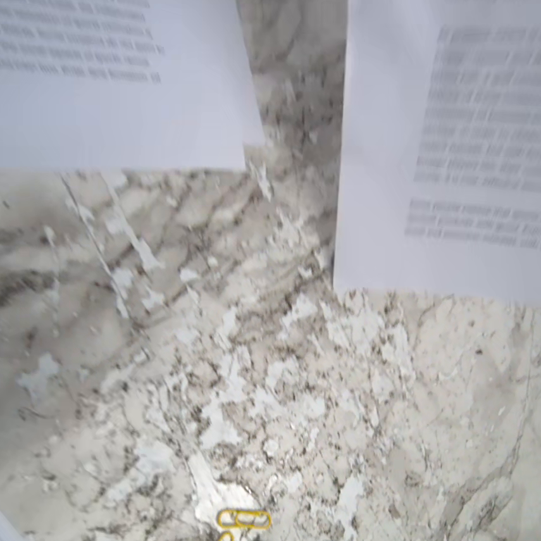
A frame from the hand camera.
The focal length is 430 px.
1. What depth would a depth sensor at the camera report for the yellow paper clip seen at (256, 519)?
Its depth is about 199 millimeters.
